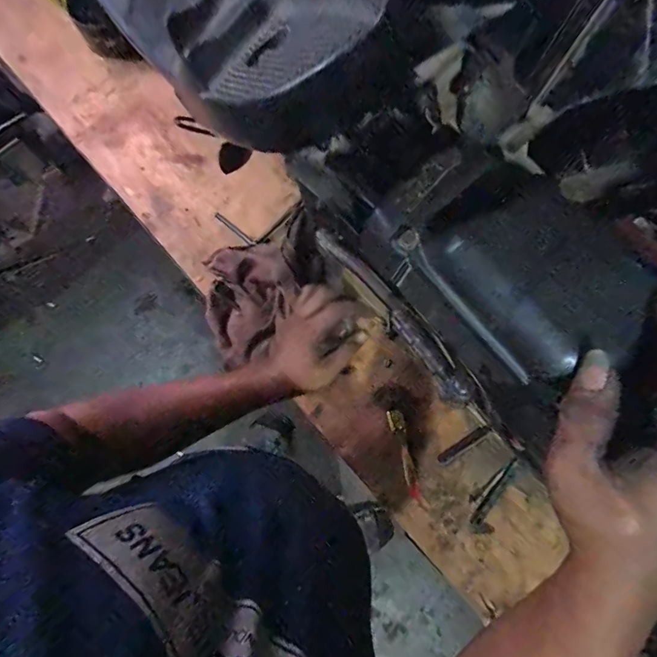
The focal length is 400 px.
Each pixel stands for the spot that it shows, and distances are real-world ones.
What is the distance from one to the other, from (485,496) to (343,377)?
0.852ft

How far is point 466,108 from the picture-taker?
0.291 meters

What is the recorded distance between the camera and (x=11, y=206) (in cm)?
142.2

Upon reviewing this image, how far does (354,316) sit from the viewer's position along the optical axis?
0.425 metres

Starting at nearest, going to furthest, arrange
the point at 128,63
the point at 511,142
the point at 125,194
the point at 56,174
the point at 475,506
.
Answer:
the point at 511,142 < the point at 475,506 < the point at 125,194 < the point at 128,63 < the point at 56,174

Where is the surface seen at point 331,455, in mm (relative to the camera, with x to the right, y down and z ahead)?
(5, 190, 591)

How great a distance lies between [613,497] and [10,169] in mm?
1874

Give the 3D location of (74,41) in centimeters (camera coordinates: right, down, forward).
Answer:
(-48.2, -54.0, 79.3)

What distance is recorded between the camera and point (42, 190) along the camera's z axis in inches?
54.47

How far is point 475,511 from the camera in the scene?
0.548 metres

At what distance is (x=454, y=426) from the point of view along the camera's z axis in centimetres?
58.0

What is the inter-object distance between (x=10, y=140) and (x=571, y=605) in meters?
1.869

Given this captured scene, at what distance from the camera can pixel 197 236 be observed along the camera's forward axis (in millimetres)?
696

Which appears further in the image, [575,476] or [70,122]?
[70,122]

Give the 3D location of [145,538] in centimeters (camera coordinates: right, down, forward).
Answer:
(-10.2, 11.8, 21.7)

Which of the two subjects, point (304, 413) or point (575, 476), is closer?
point (575, 476)

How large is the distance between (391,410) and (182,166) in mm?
565

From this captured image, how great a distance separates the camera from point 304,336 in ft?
1.416

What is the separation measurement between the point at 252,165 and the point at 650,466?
2.300 feet

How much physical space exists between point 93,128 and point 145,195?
0.624ft

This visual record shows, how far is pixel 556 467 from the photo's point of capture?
0.208 meters

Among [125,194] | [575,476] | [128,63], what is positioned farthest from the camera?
[128,63]

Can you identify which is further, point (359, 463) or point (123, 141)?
point (123, 141)
